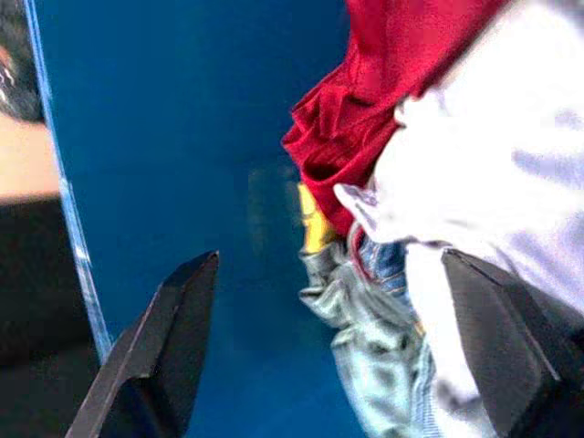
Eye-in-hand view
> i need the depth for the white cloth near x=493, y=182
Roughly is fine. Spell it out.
Eleven centimetres.
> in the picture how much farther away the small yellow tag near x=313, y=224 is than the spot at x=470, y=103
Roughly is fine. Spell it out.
Thirteen centimetres.
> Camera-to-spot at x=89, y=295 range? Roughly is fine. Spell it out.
Twenty-two centimetres.
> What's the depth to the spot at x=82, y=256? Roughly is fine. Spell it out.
Twenty-two centimetres.
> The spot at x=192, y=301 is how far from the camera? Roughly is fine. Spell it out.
Nine centimetres.
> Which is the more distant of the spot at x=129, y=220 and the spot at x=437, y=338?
The spot at x=129, y=220.
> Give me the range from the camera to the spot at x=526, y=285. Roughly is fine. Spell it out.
Ten centimetres.
